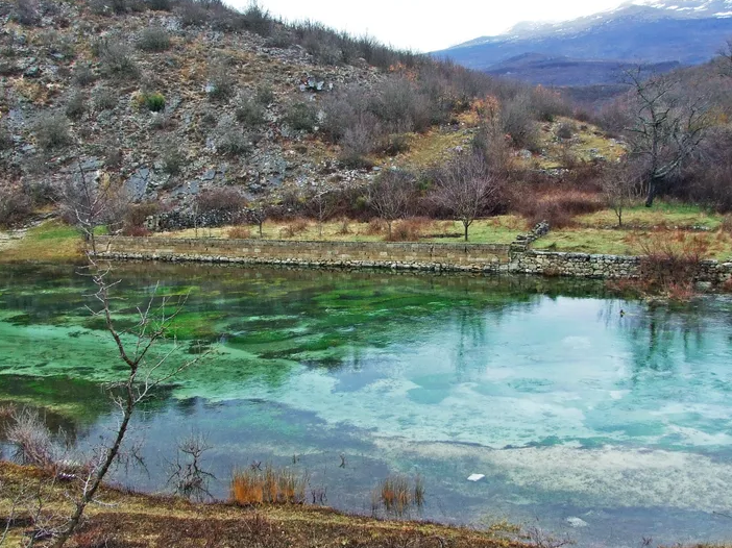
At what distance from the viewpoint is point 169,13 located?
5476 cm

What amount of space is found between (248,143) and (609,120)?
22327 millimetres

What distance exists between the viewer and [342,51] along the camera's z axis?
5171 cm

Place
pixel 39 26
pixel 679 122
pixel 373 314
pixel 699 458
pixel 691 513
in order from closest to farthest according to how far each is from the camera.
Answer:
pixel 691 513, pixel 699 458, pixel 373 314, pixel 679 122, pixel 39 26

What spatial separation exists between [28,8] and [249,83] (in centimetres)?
1936

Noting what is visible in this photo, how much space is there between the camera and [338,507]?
8311 mm

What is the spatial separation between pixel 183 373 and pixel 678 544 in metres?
9.55

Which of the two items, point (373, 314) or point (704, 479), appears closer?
point (704, 479)

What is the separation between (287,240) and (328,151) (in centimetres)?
1216

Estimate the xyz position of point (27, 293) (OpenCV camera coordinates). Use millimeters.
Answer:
(-11018, 627, 23101)

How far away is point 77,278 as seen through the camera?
25740mm

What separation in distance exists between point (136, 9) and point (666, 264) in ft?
153

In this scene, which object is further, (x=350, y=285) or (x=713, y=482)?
(x=350, y=285)

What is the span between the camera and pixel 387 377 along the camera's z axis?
13729 mm

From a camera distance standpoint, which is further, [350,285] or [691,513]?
[350,285]

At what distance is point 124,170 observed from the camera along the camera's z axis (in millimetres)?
38995

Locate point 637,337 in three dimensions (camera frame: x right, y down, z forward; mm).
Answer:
(6132, 1431, 16451)

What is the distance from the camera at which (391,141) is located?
39007mm

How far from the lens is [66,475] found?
8.73 meters

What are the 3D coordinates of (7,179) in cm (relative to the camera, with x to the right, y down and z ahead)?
(-1967, -518, 3907)

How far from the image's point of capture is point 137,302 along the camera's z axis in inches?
834

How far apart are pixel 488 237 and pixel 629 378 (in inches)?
554

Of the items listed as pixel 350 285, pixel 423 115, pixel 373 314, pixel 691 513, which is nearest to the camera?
pixel 691 513
